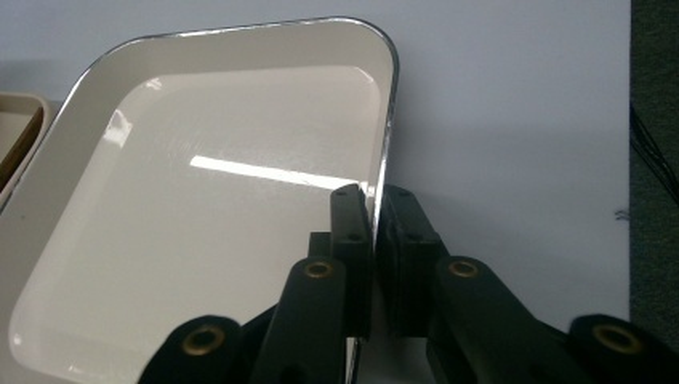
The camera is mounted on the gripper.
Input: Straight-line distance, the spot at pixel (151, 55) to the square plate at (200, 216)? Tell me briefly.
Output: 9.8 centimetres or so.
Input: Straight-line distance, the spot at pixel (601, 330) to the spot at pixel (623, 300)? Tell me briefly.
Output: 4.6 centimetres or so.
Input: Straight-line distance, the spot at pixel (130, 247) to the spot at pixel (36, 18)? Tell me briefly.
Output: 26.6 centimetres or so.
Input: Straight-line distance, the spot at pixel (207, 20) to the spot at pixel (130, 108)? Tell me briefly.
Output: 6.8 centimetres or so.
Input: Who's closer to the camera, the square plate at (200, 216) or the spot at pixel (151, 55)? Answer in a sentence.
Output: That would be the square plate at (200, 216).
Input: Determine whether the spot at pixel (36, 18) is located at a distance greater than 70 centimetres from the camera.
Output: nope
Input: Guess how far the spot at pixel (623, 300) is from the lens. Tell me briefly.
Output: Roughly 8.7 centimetres.
